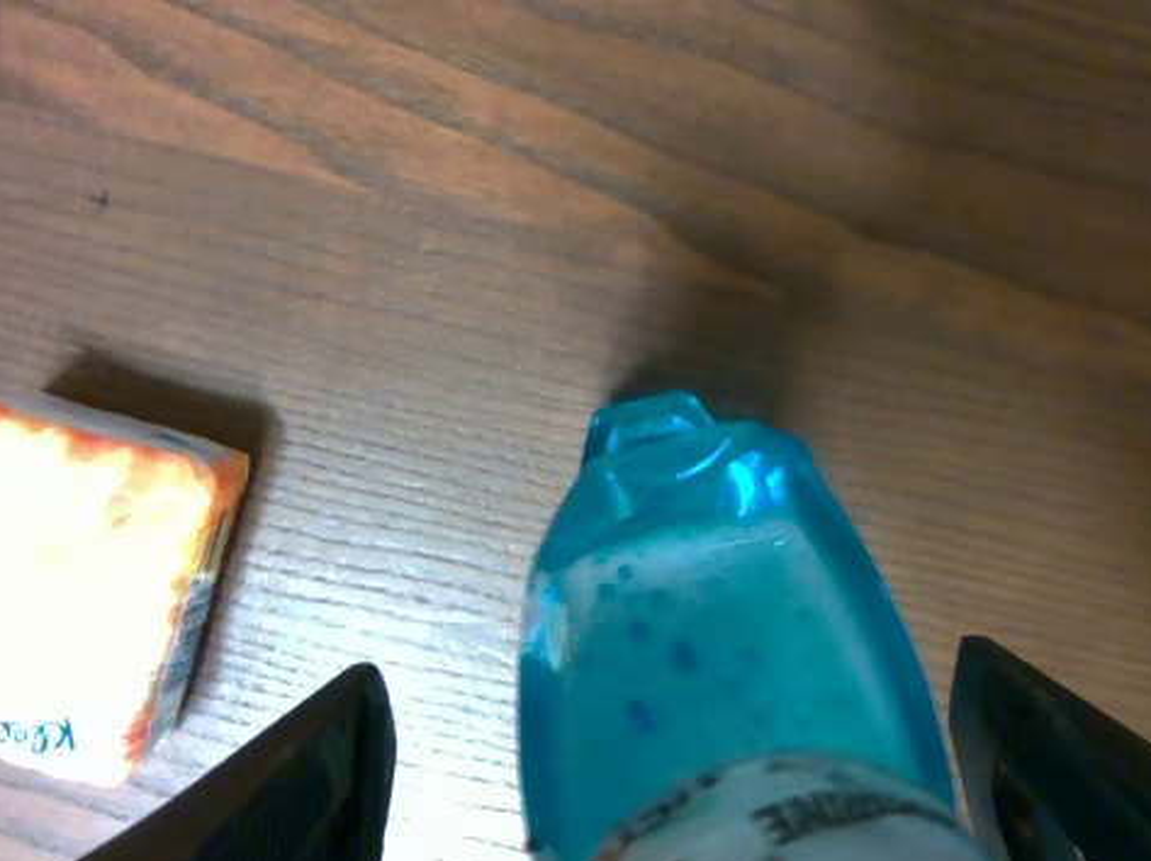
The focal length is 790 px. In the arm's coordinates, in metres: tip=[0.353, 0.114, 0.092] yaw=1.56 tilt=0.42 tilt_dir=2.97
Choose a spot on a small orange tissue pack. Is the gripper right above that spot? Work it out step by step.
Small orange tissue pack: at (37, 648)
Spot straight below the gripper: (622, 571)
Gap right in the picture: about -0.119 m
Gap up in the picture: about -0.010 m
Picture right, in the arm's axes = (cos(yaw), sin(yaw)) = (cos(1.56), sin(1.56)) = (0.011, 1.000)
Picture up, in the arm's axes = (-sin(yaw), cos(yaw)) = (-1.000, 0.011)
Move = gap right * picture right + gap up * picture up = -0.119 * (0.011, 1.000) + (-0.010) * (-1.000, 0.011) = (0.009, -0.119) m
Goal = tip + move = (0.353, 0.114) + (0.009, -0.119) = (0.362, -0.005) m
Length of the move = sqrt(0.009^2 + (-0.119)^2) = 0.119 m
Lined up (within 0.02 m)? 0.119 >= 0.02, so no
